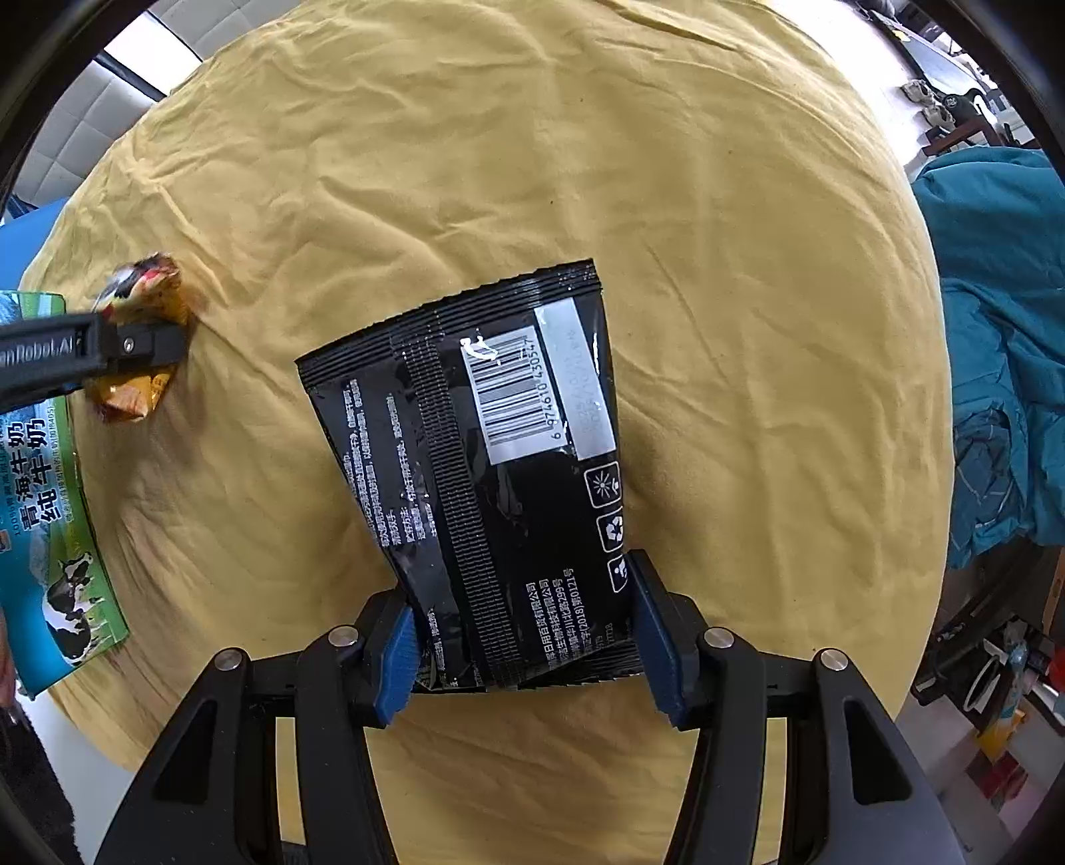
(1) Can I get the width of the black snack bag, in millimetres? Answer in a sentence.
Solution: That'd be about 61 mm.
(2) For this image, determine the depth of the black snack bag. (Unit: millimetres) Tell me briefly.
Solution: Looks like 88 mm.
